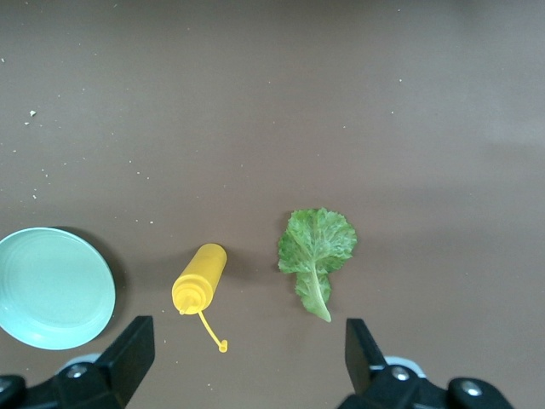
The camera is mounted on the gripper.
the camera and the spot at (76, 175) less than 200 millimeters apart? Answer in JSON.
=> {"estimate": false}
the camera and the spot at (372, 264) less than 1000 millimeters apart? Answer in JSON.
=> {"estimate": true}
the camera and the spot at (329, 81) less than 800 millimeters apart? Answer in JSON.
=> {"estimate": true}
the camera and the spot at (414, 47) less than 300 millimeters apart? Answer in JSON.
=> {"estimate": false}
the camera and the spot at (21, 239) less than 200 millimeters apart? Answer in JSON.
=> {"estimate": false}
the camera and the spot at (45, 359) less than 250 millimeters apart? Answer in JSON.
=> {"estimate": false}
